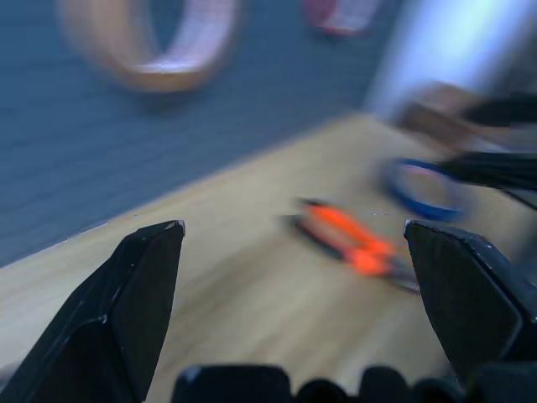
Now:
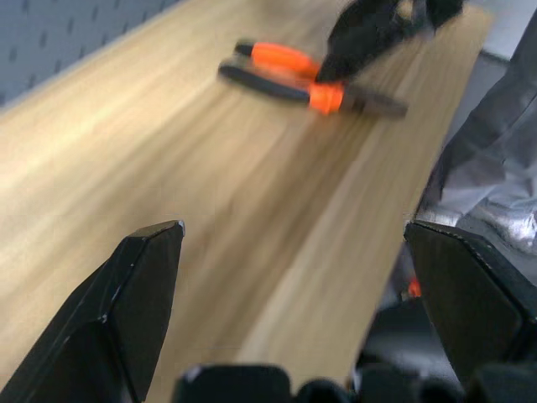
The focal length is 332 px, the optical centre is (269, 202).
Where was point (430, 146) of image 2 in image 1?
hidden
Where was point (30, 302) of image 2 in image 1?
hidden
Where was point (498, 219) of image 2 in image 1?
out of view
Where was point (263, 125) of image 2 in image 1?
[313, 275]
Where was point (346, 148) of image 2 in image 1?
[378, 311]
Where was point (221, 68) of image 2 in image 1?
[290, 219]
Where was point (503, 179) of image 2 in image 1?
out of view
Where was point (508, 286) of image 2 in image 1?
on the gripper
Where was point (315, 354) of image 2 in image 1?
out of view
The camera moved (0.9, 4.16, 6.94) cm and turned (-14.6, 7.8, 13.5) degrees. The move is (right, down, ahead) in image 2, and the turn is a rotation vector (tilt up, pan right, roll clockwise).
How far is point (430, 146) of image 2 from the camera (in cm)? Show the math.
In image 1: hidden, so can't triangulate
Estimated depth ≈ 26.8 cm
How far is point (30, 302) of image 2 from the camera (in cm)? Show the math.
In image 1: hidden, so can't triangulate
Estimated depth ≈ 17.2 cm
